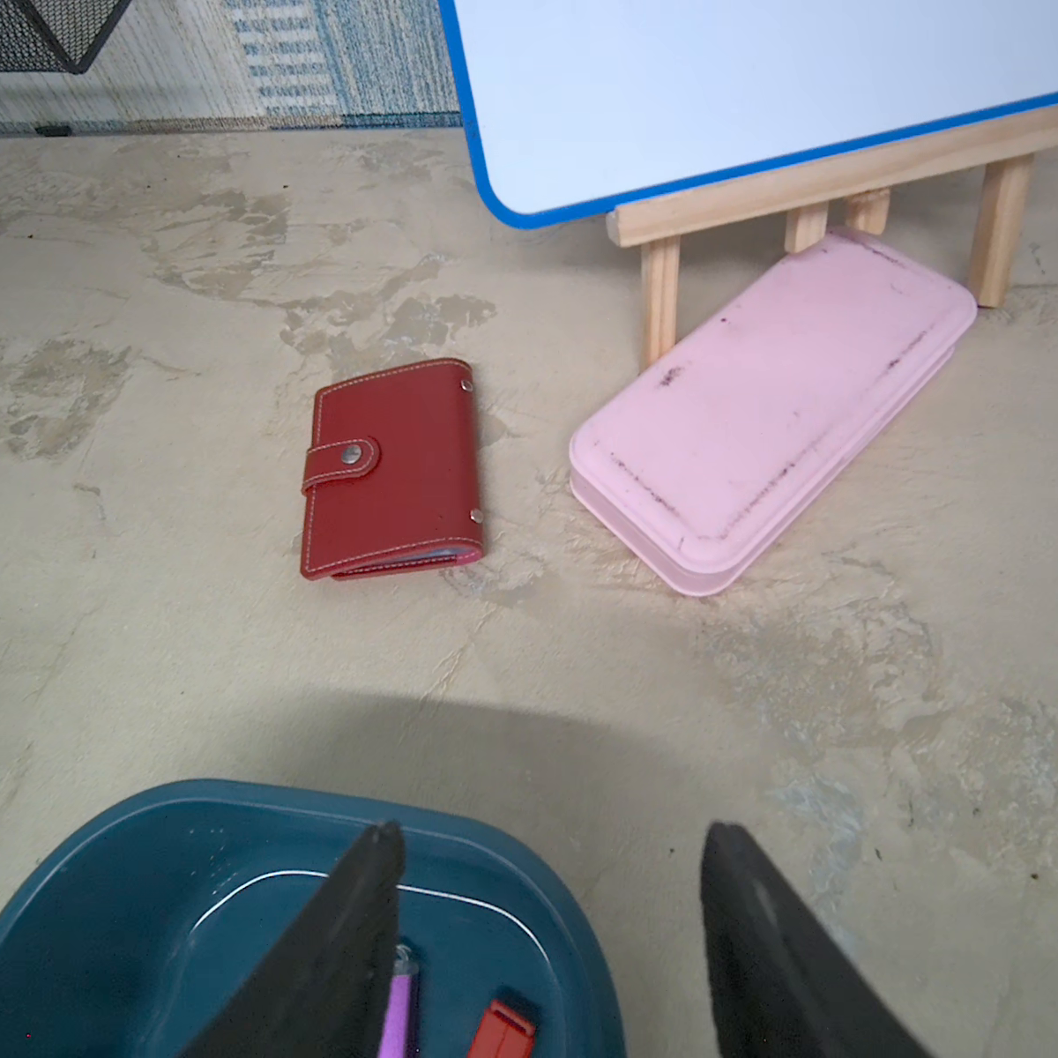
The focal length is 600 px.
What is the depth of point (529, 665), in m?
0.245
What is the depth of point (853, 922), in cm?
19.4
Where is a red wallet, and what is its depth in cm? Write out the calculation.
Pixel: (394, 516)
Edge pixels: (304, 475), (476, 462)
Apparent size = sqrt((476 - 304)^2 + (475 - 462)^2) = 172 px
True size ≈ 8.0 cm
Depth = focal length * true size / apparent size = 600 * 8.0 / 172 = 27.9 cm
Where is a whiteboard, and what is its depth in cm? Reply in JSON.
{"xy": [623, 100], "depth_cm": 23.1}
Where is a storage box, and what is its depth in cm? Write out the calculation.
Pixel: (717, 446)
Edge pixels: (701, 325), (845, 465)
Apparent size = sqrt((845 - 701)^2 + (465 - 325)^2) = 201 px
True size ≈ 8.9 cm
Depth = focal length * true size / apparent size = 600 * 8.9 / 201 = 26.6 cm
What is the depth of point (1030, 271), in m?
0.330
